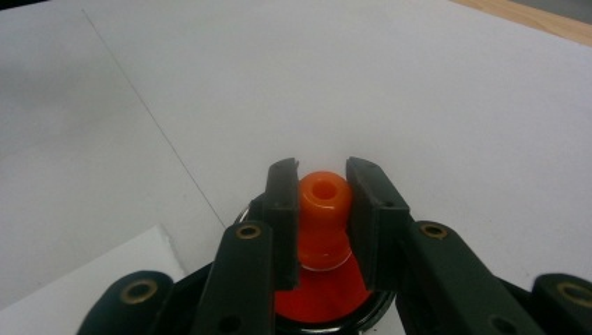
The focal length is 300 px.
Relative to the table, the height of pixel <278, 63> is 0.0 cm.
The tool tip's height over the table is 3.5 cm.
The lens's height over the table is 12.5 cm.
